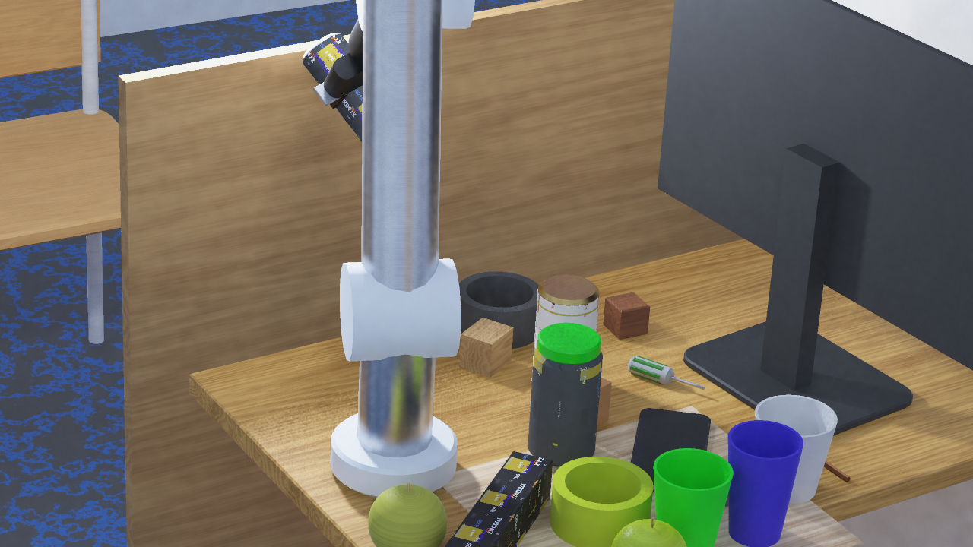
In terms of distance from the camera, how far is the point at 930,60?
2.499 metres

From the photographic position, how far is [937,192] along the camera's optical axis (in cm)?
253.7

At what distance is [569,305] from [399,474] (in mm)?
288

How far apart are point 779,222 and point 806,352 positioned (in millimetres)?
148

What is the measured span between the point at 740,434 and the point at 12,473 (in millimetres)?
2027

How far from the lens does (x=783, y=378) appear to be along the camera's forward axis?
276.2 centimetres

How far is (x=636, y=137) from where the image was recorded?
3.119 metres

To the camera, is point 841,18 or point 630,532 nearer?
point 630,532

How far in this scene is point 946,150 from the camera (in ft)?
8.245

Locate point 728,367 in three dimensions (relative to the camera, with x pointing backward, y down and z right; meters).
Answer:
(-2.792, 0.104, 0.268)

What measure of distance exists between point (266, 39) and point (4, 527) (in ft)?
6.959

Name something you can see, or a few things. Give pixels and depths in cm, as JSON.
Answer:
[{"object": "cup", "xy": [692, 493], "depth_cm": 240.4}]

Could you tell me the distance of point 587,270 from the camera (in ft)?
10.403

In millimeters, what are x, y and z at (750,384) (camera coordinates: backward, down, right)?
(-2761, 121, 289)

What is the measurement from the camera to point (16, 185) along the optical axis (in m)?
4.141

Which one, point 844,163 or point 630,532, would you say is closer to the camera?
point 630,532

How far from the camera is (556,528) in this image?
248.7 centimetres

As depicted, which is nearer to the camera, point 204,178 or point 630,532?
point 630,532
